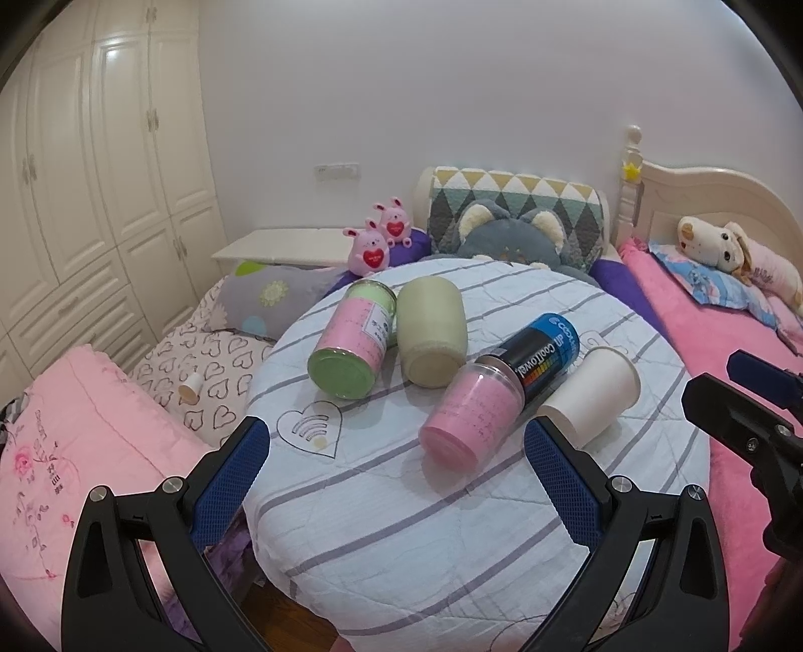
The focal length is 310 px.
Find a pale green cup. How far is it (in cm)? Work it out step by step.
Pixel: (432, 335)
Edge pixels: (397, 335), (467, 329)
Size in pixels = √((467 - 397)² + (335 - 329)²) = 70 px
Actual size ≈ 7.1 cm
Depth = focal length × actual size / size in pixels = 310 × 7.1 / 70 = 31.4 cm
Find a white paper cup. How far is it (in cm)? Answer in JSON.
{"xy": [591, 396], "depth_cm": 21.3}
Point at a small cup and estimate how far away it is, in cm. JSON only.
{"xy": [191, 389], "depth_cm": 84.2}
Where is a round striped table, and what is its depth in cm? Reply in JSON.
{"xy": [451, 527], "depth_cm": 19.0}
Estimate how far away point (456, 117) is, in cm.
102.6
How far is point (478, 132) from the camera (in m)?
1.036
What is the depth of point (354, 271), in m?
0.821
